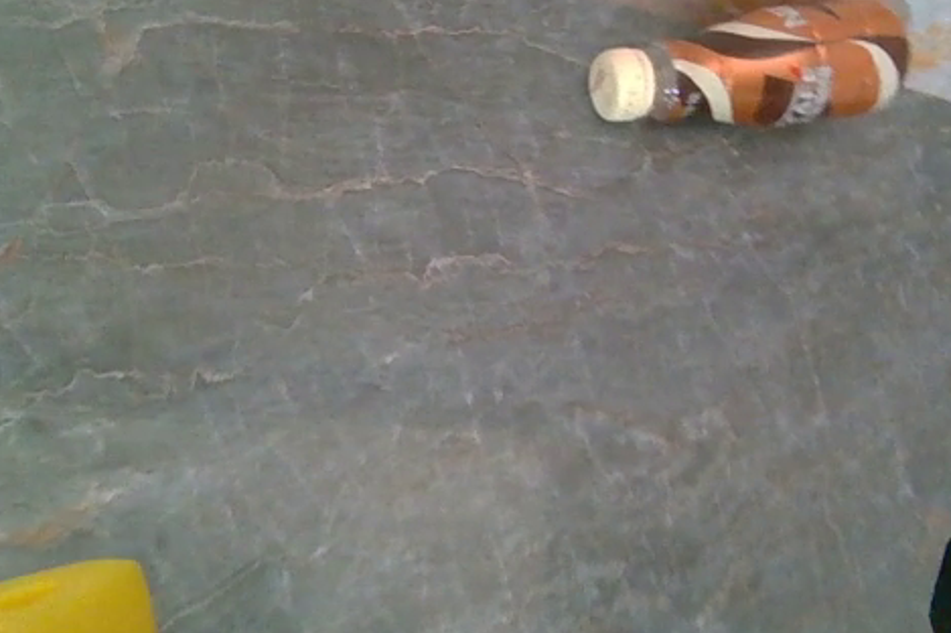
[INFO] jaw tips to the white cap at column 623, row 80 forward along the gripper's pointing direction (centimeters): 29
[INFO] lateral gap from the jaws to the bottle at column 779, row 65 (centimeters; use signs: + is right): +11
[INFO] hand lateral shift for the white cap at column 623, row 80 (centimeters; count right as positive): +4
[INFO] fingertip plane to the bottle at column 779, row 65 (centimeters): 31
